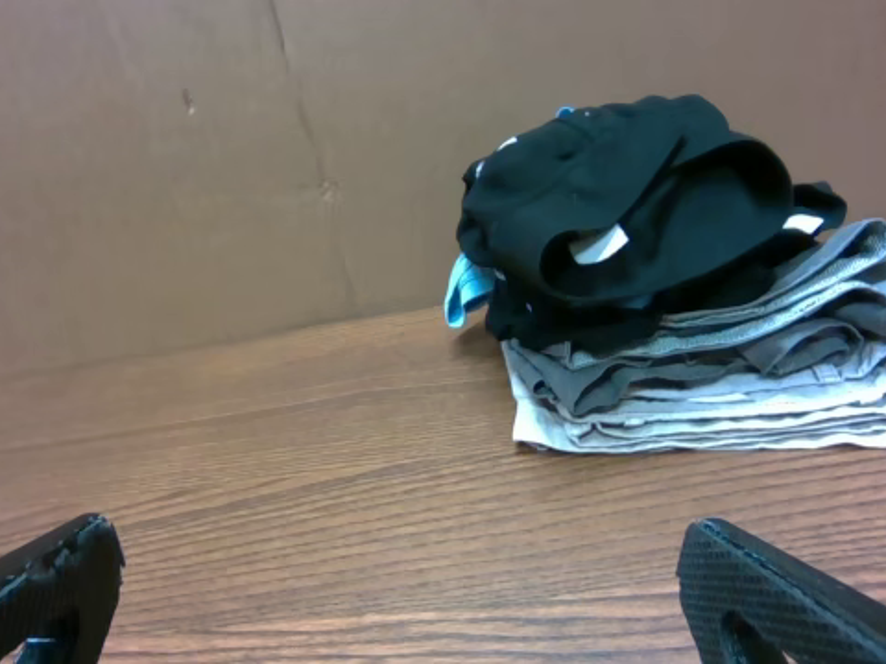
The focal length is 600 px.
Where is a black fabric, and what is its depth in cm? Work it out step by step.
Pixel: (645, 165)
Opposite edges: (490, 267), (782, 162)
Size in pixels = √((782 - 490)² + (267 - 162)²) = 310 px
Real size ≈ 17.2 cm
Depth = focal length · real size / size in pixels = 600 · 17.2 / 310 = 33.3 cm
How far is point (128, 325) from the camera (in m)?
0.67
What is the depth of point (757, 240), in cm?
33.1
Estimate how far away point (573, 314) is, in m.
0.38
